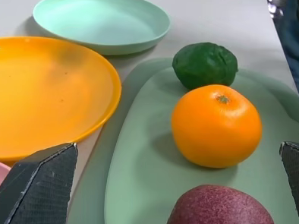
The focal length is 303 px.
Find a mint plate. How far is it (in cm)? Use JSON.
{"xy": [100, 18], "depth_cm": 47.6}
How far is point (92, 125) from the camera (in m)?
0.272
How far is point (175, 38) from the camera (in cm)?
45.7
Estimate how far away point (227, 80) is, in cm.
32.5
